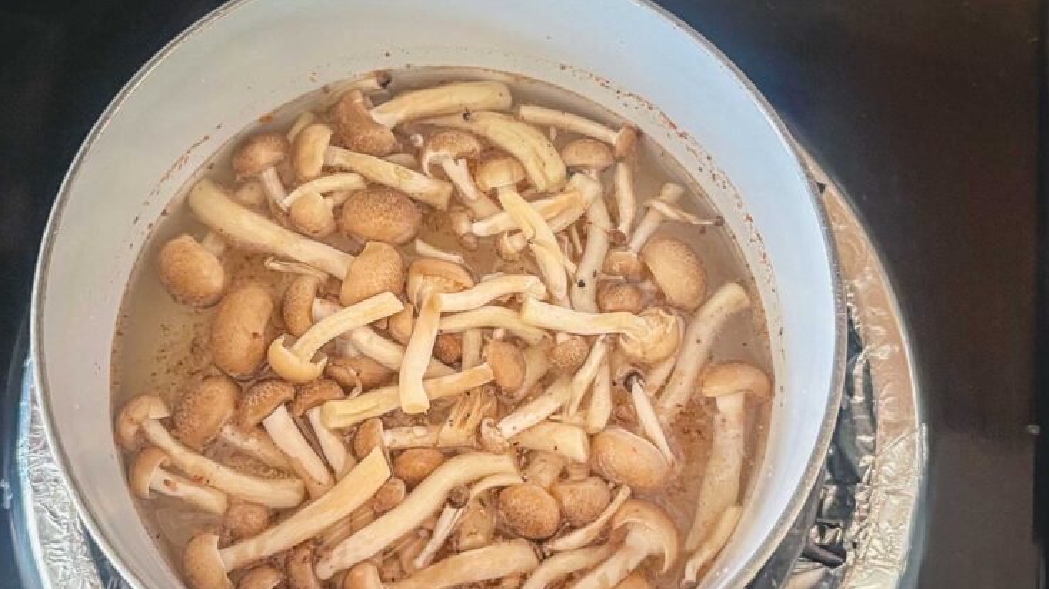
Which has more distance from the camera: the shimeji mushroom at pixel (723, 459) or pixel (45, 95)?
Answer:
pixel (45, 95)
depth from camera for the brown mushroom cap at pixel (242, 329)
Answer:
30.4 centimetres
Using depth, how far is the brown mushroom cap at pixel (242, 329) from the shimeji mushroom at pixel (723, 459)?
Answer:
12.1 centimetres
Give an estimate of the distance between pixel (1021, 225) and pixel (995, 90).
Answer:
4.0 centimetres
